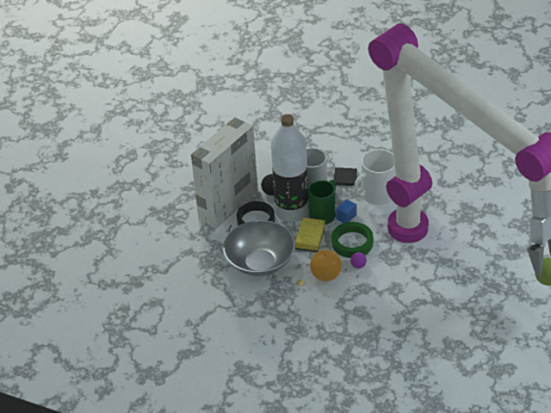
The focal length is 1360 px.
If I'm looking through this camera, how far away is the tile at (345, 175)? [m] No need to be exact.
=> 3.6
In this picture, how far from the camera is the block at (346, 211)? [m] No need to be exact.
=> 3.5
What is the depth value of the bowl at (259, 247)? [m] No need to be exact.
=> 3.4
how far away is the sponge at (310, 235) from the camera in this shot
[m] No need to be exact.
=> 3.4
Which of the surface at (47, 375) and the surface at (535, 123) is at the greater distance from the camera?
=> surface at (535, 123)
